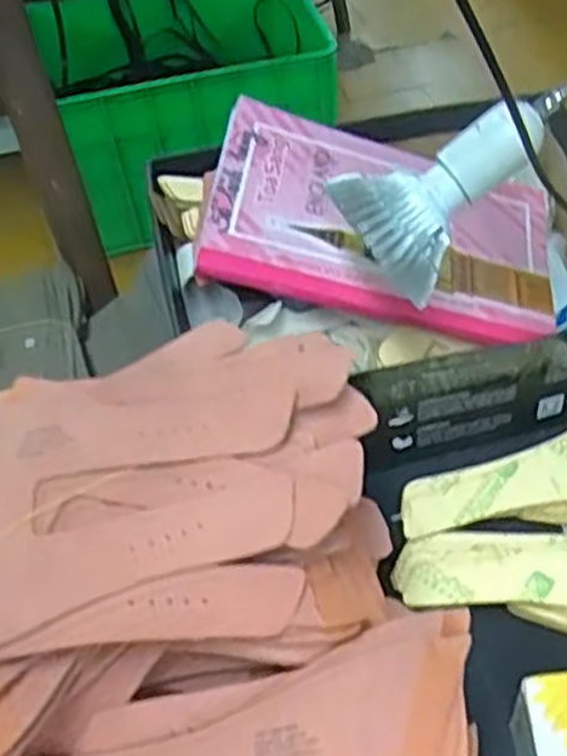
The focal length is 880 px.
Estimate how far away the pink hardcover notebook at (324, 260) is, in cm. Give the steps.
Endpoints: (206, 193), (550, 283)
Real size ≈ 25.9 cm
Size in the image = √((550 − 206)² + (283 − 193)²) = 356 px
Distance from the camera = focal length × real size / size in the image = 880 × 25.9 / 356 = 64.0 cm
